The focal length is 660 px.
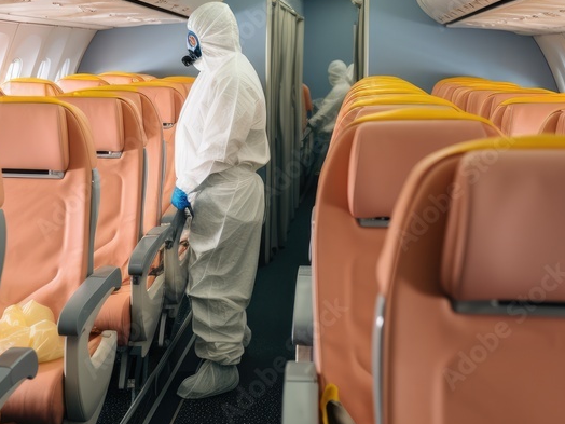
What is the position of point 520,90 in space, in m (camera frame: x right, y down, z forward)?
(2.09, -1.09, 6.09)

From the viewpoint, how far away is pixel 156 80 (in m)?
6.68

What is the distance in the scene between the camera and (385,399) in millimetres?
1466

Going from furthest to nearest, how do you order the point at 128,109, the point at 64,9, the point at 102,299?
the point at 64,9
the point at 128,109
the point at 102,299

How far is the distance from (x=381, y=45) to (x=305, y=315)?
750cm

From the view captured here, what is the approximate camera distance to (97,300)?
8.08ft

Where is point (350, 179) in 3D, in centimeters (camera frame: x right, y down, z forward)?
(21, -10, 206)

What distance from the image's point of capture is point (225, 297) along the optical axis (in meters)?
3.87

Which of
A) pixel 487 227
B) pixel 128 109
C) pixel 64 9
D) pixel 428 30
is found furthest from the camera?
pixel 428 30

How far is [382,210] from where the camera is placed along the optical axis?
214 cm

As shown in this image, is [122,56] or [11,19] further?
[122,56]

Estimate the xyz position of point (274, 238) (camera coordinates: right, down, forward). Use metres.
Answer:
(-0.10, 0.28, 6.88)

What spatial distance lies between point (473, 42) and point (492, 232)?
850cm

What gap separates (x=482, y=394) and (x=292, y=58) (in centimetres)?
828

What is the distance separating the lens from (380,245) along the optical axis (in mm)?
2188

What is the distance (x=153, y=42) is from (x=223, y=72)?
5.83 metres

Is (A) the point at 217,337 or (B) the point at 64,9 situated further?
(B) the point at 64,9

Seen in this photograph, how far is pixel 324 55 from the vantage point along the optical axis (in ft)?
54.2

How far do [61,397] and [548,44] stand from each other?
8663 millimetres

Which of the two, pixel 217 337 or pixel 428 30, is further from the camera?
pixel 428 30

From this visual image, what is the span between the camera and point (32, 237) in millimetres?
2919

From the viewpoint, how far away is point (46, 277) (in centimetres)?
292

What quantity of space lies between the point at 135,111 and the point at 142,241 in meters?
0.79
